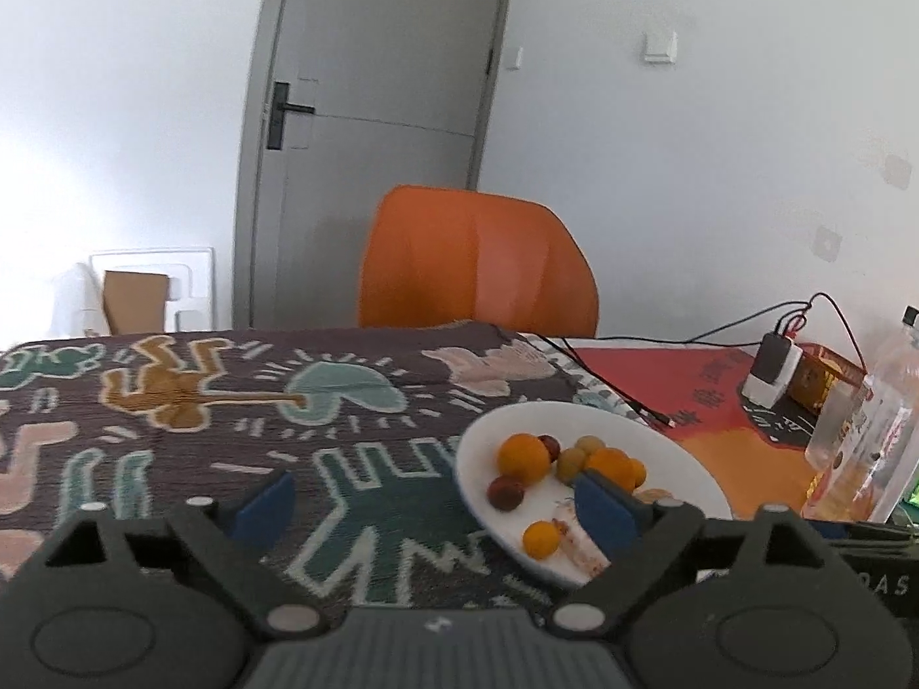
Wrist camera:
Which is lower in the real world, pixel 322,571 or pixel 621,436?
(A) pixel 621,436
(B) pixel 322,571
B
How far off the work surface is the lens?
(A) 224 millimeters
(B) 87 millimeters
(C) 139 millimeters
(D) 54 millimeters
A
